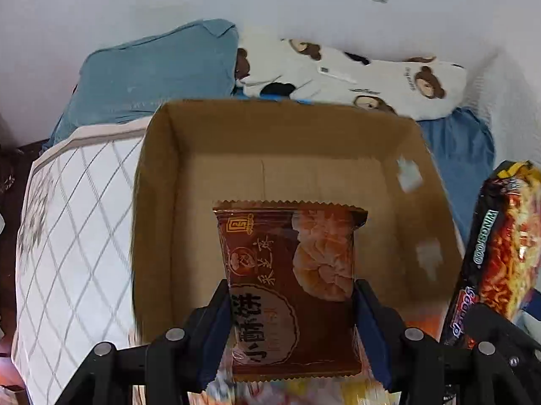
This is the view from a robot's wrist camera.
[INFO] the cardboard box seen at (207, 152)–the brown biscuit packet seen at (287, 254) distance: 26.9 cm.
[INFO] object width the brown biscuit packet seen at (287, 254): 5.2 cm.
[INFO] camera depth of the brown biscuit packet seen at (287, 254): 10.4 cm.
